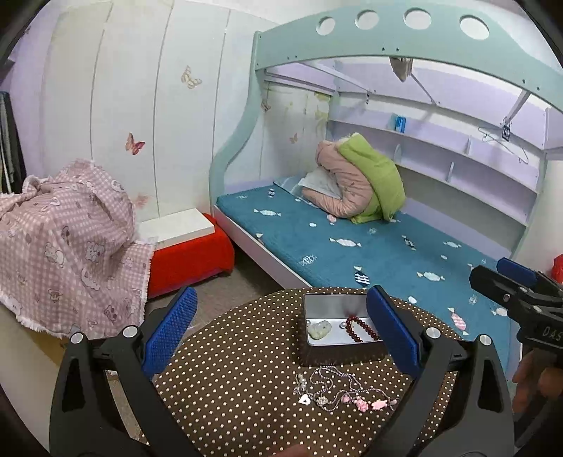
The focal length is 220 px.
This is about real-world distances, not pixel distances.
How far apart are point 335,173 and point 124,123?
135.5cm

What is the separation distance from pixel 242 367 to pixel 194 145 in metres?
1.297

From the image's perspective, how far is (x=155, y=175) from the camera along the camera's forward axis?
1132 millimetres

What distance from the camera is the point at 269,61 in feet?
3.454

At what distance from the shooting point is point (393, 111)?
4.617 ft

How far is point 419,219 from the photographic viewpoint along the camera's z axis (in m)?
1.480

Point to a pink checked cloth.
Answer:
(63, 239)

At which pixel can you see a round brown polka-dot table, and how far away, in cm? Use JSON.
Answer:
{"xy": [228, 380], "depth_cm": 23.7}

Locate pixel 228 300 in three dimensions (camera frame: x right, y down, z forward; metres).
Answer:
(-0.323, 0.447, 1.222)

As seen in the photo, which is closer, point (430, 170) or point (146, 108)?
point (146, 108)

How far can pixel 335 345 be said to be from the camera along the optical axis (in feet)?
0.777

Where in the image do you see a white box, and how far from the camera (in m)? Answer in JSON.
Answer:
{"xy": [179, 226], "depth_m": 1.171}

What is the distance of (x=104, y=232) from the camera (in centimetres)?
62.7

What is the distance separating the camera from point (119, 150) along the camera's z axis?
91.1 centimetres

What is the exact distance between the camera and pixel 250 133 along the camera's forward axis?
141.8 cm

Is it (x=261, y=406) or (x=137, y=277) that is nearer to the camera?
(x=261, y=406)

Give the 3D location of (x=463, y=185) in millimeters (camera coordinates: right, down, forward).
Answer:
(1287, -289, 1104)

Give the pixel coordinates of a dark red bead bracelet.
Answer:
[361,329]

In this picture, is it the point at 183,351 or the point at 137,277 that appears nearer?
the point at 183,351

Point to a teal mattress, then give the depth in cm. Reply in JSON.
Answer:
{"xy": [369, 246], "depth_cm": 110.4}

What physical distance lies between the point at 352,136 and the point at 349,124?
1.666ft

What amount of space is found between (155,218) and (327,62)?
1.923 metres

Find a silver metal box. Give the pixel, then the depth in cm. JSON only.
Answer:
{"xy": [317, 353], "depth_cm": 24.7}
